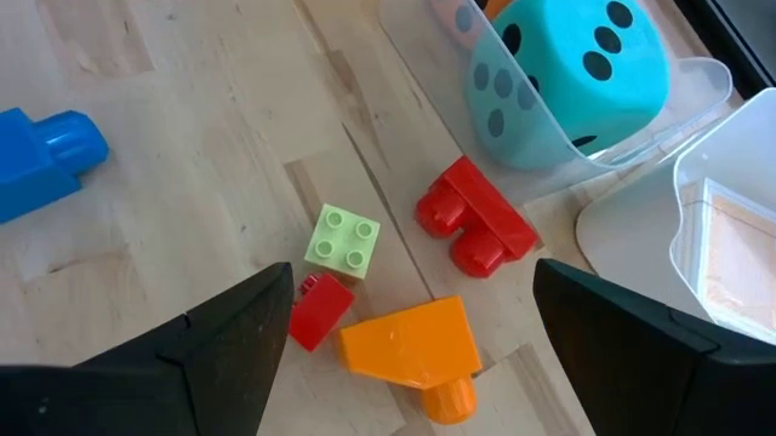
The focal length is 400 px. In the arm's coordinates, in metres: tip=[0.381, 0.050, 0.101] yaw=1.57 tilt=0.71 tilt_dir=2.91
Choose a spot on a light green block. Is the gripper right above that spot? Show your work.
Light green block: at (340, 237)
Spot straight below the gripper: (367, 315)
Gap right in the image ≈ -0.017 m
Gap up in the image ≈ 0.036 m
Image right, in the arm's axes = (cos(yaw), sin(yaw)) = (cos(1.57), sin(1.57)) = (0.001, 1.000)
Image up, in the arm's axes = (-sin(yaw), cos(yaw)) = (-1.000, 0.001)
Move = gap right × image right + gap up × image up = -0.017 × (0.001, 1.000) + 0.036 × (-1.000, 0.001) = (-0.036, -0.017) m
Goal = tip + move = (0.381, 0.050) + (-0.036, -0.017) = (0.345, 0.033) m
Distance to move = √((-0.036)² + (-0.017)²) = 0.040 m
Lined up (within 0.02 m)? 0.040 ≥ 0.02, so no
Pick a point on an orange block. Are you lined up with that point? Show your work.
Orange block: at (406, 342)
Spot straight below the gripper: (367, 315)
Gap right in the image ≈ 0.015 m
Gap up in the image ≈ -0.015 m
Image right, in the arm's axes = (cos(yaw), sin(yaw)) = (cos(1.57), sin(1.57)) = (0.001, 1.000)
Image up, in the arm's axes = (-sin(yaw), cos(yaw)) = (-1.000, 0.001)
Move = gap right × image right + gap up × image up = 0.015 × (0.001, 1.000) + (-0.015) × (-1.000, 0.001) = (0.015, 0.015) m
Goal = tip + move = (0.381, 0.050) + (0.015, 0.015) = (0.396, 0.065) m
Distance to move = √(0.015² + 0.015²) = 0.021 m
Lined up (within 0.02 m)? 0.021 ≥ 0.02, so no
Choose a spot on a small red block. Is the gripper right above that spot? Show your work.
Small red block: at (318, 309)
Spot straight below the gripper: (367, 315)
Gap right in the image ≈ -0.027 m
Gap up in the image ≈ -0.001 m
Image right, in the arm's axes = (cos(yaw), sin(yaw)) = (cos(1.57), sin(1.57)) = (0.001, 1.000)
Image up, in the arm's axes = (-sin(yaw), cos(yaw)) = (-1.000, 0.001)
Move = gap right × image right + gap up × image up = -0.027 × (0.001, 1.000) + (-0.001) × (-1.000, 0.001) = (0.001, -0.027) m
Goal = tip + move = (0.381, 0.050) + (0.001, -0.027) = (0.382, 0.023) m
Distance to move = √(0.001² + (-0.027)²) = 0.027 m
Lined up (within 0.02 m)? 0.027 ≥ 0.02, so no
